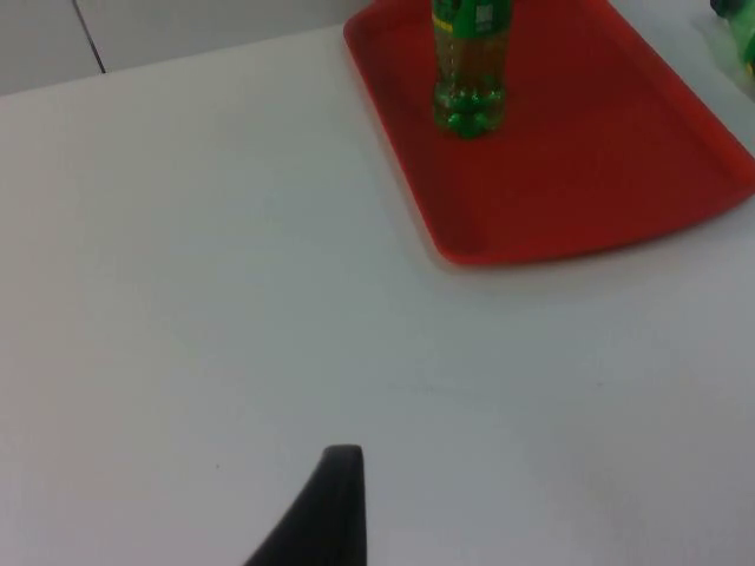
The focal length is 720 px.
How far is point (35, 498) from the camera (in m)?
0.426
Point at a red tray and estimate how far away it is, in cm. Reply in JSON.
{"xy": [606, 156], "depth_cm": 58.3}
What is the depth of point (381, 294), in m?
0.507
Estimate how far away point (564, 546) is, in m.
0.388
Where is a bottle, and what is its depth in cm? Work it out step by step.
Pixel: (470, 26)
Edge pixels: (438, 68), (503, 68)
Span in pixels = 503 - 438 = 65 px
Physical span ≈ 5.1 cm
Depth = focal length * physical span / span in pixels = 720 * 5.1 / 65 = 56.5 cm
